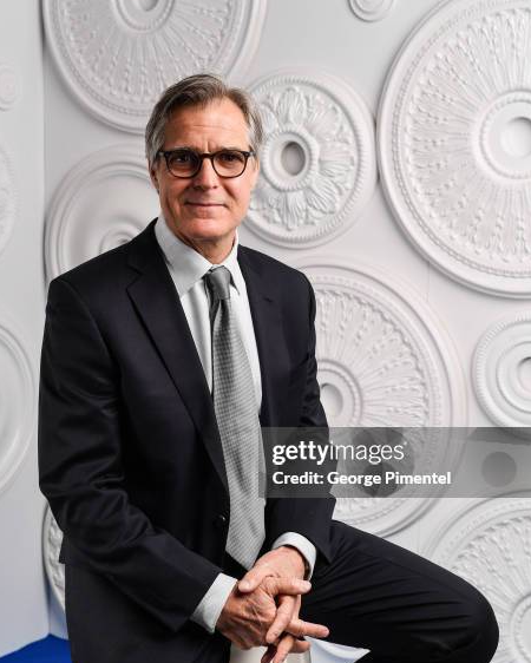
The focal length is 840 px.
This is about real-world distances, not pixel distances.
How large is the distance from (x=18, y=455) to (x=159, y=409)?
137 cm

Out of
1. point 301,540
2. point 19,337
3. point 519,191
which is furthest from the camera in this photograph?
point 19,337

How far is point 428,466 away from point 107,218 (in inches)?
49.3

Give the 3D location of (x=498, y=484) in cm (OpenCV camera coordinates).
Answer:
(63, 41, 225)

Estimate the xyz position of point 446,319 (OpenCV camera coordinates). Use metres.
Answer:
(0.49, -0.03, 2.26)

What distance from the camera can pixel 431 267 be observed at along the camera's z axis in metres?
2.26

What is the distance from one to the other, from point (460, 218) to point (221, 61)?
836mm

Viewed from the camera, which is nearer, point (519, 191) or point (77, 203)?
point (519, 191)

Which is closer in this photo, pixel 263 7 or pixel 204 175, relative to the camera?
pixel 204 175

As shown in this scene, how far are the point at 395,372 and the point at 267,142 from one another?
0.74 metres

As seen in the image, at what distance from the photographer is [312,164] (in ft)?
7.65

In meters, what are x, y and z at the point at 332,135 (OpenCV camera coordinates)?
(0.18, -0.54, 2.31)

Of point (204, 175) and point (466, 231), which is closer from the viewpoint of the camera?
point (204, 175)

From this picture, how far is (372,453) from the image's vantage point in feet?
7.82

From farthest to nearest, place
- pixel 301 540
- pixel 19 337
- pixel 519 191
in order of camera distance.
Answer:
pixel 19 337 > pixel 519 191 > pixel 301 540

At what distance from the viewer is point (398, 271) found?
231 cm

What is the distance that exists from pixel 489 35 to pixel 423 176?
1.23 ft

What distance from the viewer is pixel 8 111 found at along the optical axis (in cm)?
265

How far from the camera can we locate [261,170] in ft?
7.88

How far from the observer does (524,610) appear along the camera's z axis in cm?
222

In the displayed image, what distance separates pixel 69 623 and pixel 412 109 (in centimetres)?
151

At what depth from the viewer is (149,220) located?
2.62 meters

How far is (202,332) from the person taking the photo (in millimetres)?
1598
